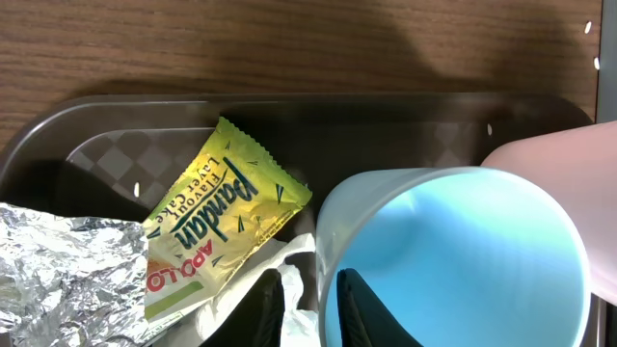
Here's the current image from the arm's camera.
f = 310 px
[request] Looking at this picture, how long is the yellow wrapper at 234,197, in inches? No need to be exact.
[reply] I'd say 3in.
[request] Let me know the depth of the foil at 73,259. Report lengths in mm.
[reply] 126mm, roughly.
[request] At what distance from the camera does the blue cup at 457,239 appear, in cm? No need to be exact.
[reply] It's roughly 13cm from the lens.
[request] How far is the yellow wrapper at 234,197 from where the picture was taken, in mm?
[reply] Roughly 140mm from the viewpoint.
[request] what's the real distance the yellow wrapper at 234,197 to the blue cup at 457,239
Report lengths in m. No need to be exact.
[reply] That's roughly 0.10m.
